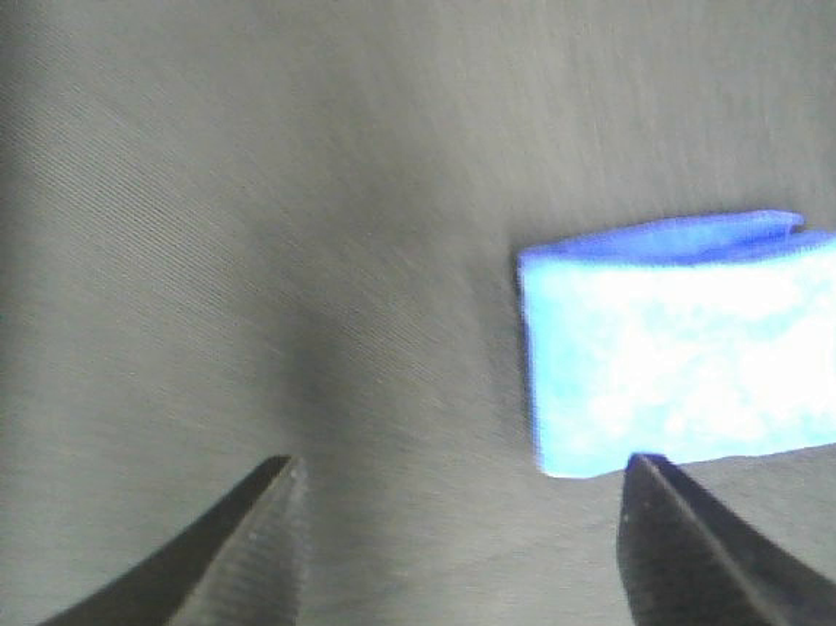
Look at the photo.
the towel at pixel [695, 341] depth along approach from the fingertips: 8.5 in
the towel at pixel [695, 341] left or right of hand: right
